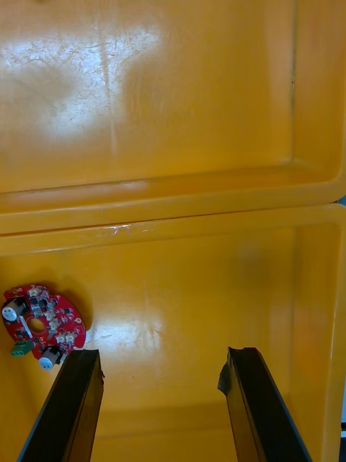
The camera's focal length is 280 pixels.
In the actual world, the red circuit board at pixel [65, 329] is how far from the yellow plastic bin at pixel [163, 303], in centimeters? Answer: My estimate is 10.1 centimeters.
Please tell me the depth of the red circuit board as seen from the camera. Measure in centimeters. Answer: The camera is 28.0 centimeters from the red circuit board.
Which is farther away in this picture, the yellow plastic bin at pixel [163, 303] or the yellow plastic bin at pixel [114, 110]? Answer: The yellow plastic bin at pixel [163, 303] lies farther out.
